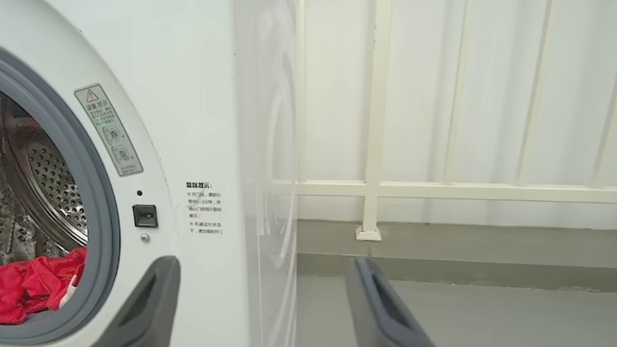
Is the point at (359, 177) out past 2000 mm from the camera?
no

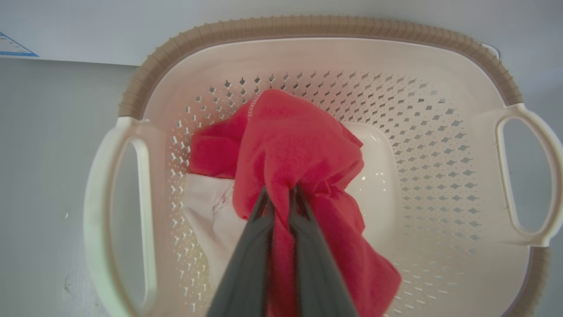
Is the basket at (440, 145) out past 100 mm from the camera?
yes

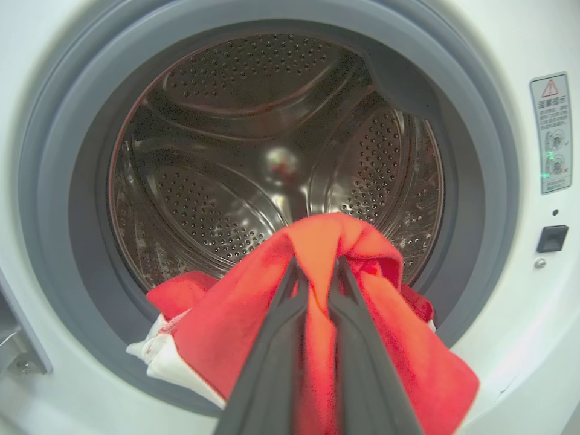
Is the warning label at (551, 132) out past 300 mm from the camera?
no

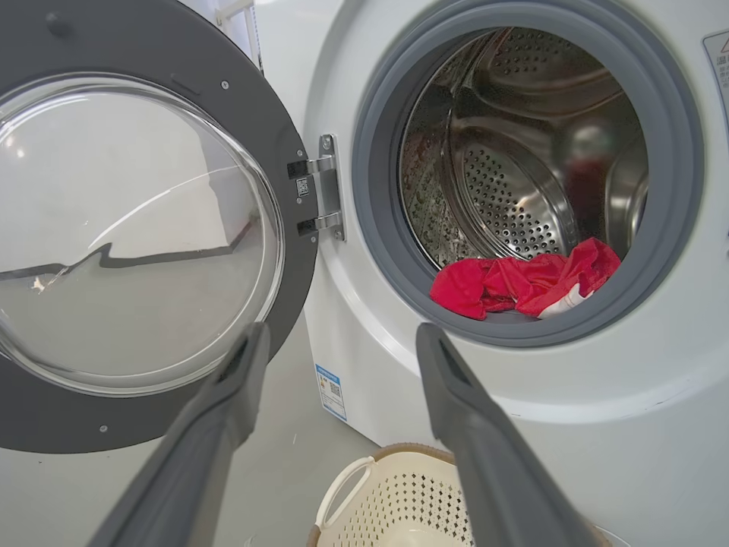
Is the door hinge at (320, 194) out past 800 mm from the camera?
no

